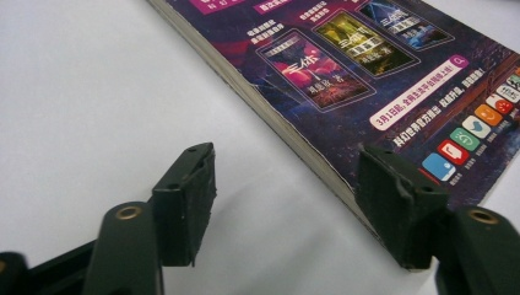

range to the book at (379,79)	159 millimetres
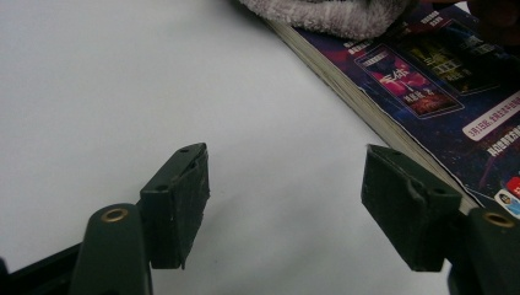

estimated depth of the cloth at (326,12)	178 millimetres
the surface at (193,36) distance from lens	182 millimetres
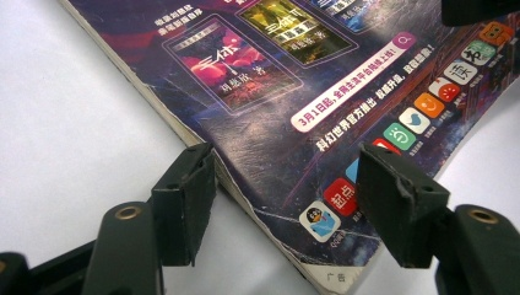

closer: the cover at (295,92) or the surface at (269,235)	The surface at (269,235)
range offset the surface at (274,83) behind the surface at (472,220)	73 millimetres
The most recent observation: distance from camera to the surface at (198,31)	144 millimetres
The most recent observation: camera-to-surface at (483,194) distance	121 millimetres
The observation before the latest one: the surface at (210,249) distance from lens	107 millimetres
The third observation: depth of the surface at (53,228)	96 millimetres
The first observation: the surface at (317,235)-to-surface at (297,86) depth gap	35 millimetres
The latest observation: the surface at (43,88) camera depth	125 millimetres
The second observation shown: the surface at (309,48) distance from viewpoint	176 millimetres
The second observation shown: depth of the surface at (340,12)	178 millimetres
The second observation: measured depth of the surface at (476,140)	150 millimetres
